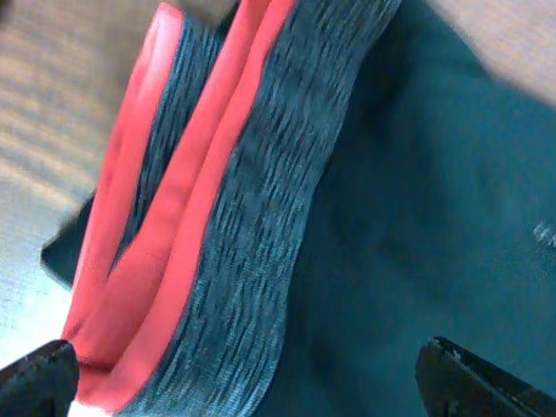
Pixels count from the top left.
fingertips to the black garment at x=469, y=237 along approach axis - 0.115 meters.
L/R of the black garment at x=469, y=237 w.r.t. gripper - Right.
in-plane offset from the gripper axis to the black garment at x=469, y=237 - Right by 0.119 meters, down by 0.029 meters.
